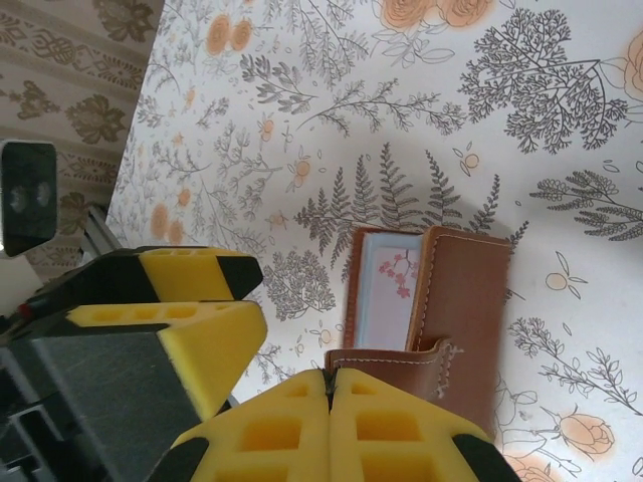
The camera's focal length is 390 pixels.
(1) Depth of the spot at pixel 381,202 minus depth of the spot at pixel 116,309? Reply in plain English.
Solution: 11.2 cm behind.
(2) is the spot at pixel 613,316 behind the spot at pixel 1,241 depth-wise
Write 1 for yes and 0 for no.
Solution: 1
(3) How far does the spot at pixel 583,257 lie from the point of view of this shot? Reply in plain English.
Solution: 17.2 cm, roughly.
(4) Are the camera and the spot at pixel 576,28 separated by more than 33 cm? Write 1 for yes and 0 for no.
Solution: 0
